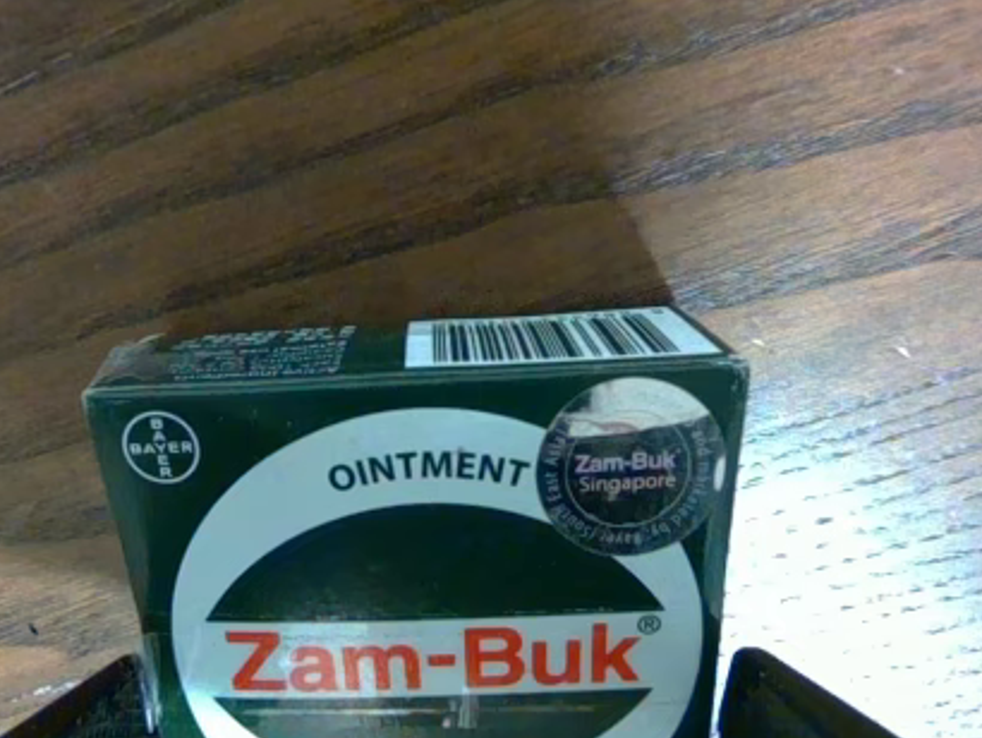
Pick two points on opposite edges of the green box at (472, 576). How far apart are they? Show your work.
Physical size ~ 6.2 cm
Edges: (128, 576), (724, 576)
Apparent size = 724 - 128 = 596 px
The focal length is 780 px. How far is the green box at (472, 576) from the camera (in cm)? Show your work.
Depth = focal length * physical size / apparent size = 780 * 6.2 / 596 = 8.1 cm
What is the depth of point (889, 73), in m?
0.085
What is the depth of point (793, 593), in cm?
10.9
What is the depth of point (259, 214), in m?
0.092
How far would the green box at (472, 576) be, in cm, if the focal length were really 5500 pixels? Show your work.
Depth = focal length * physical size / apparent size = 5500 * 6.2 / 596 = 57.2 cm
